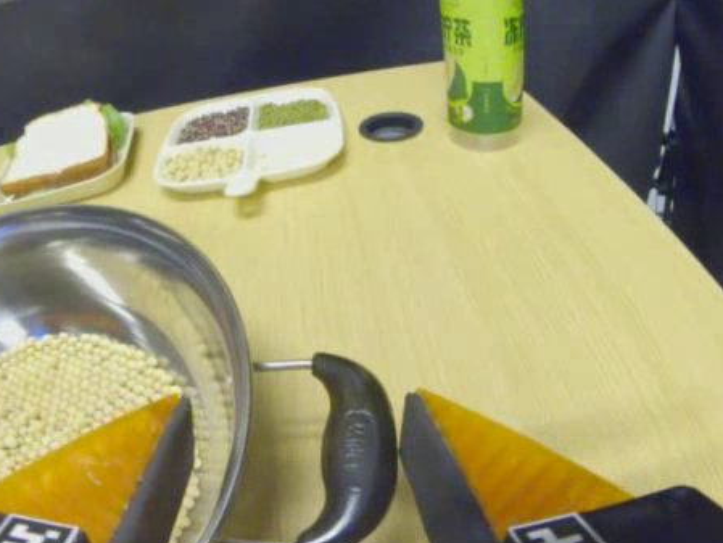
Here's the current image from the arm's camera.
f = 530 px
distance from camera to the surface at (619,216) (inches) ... 11.9
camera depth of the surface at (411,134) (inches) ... 16.5
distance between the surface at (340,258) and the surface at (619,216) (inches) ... 7.1
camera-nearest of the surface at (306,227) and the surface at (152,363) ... surface at (152,363)
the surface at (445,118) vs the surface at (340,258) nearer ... surface at (340,258)
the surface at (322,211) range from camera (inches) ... 14.0
